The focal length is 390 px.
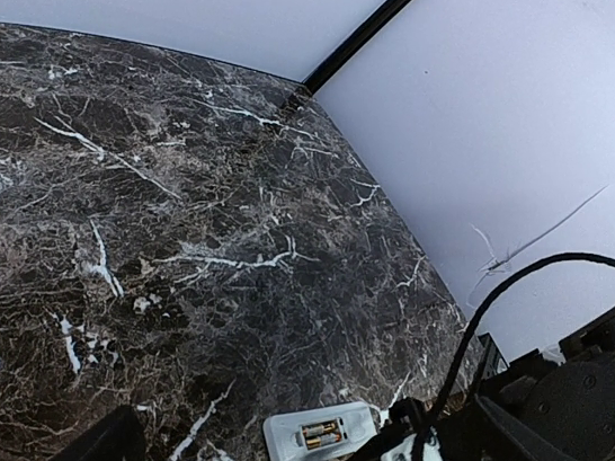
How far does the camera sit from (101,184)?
12.37 inches

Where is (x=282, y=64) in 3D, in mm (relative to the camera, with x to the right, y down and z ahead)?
(-54, -362, 793)

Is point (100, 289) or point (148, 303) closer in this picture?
point (100, 289)

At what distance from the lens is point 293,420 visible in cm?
29.3

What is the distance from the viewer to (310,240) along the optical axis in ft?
1.638

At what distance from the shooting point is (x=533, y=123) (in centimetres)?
67.5

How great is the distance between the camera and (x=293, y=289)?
1.388ft

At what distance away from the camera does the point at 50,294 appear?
0.229 m

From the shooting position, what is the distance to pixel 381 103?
853 millimetres

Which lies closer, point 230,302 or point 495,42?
point 230,302

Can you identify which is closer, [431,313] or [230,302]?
[230,302]

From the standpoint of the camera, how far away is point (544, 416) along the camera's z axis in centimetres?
14.9

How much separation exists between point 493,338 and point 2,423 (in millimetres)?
879

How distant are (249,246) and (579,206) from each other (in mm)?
651

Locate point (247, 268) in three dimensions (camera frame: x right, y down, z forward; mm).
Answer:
(-61, 39, 390)

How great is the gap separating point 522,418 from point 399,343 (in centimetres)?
36.3

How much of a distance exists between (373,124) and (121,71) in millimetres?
596

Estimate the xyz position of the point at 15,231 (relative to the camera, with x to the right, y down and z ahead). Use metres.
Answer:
(-0.216, 0.002, 0.230)

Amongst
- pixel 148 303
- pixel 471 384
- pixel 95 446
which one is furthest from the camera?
pixel 471 384

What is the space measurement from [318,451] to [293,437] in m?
0.028

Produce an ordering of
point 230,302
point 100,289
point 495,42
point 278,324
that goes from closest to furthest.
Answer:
point 100,289 → point 230,302 → point 278,324 → point 495,42

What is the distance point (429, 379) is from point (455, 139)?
0.503 m

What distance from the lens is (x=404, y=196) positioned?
84.4 cm
